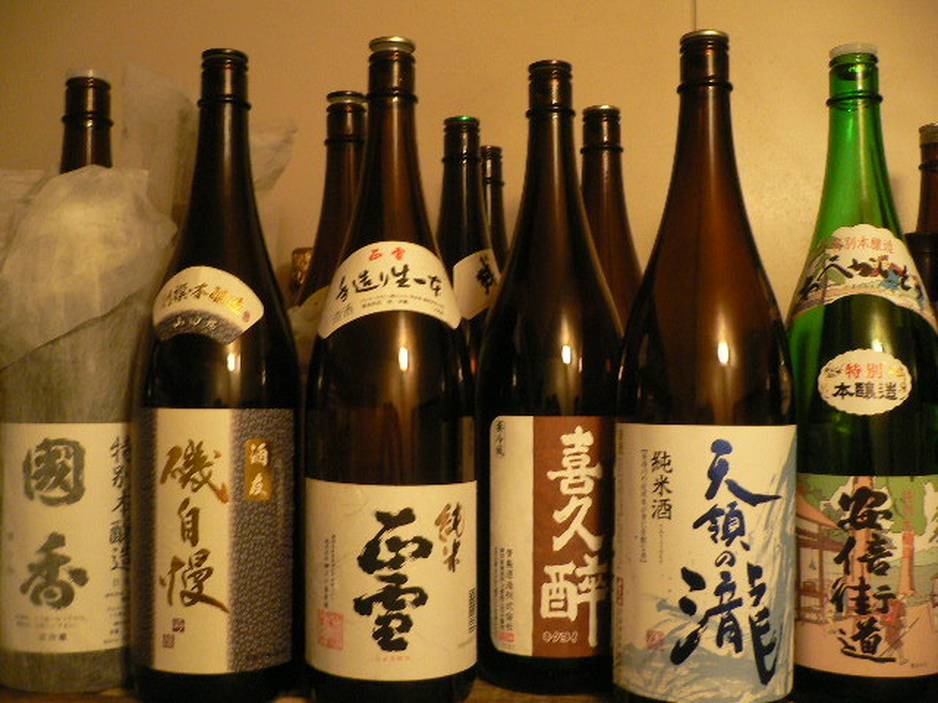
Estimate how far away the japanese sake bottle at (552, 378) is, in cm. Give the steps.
Endpoints: (560, 59), (537, 693)
Actual size ≈ 41.9 cm
Size in the image = √((560 − 537)² + (693 − 59)²) = 634 px
Focal length ≈ 950 px
Depth = focal length × actual size ÷ size in the image = 950 × 41.9 ÷ 634 = 62.8 cm
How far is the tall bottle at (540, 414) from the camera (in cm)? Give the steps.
Endpoints: (560, 59), (537, 693)
Actual size ≈ 41.9 cm
Size in the image = √((560 − 537)² + (693 − 59)²) = 634 px
Depth = focal length × actual size ÷ size in the image = 950 × 41.9 ÷ 634 = 62.8 cm
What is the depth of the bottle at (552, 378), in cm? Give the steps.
Endpoints: (560, 59), (537, 693)
Actual size ≈ 41.9 cm
Size in the image = √((560 − 537)² + (693 − 59)²) = 634 px
Depth = focal length × actual size ÷ size in the image = 950 × 41.9 ÷ 634 = 62.8 cm
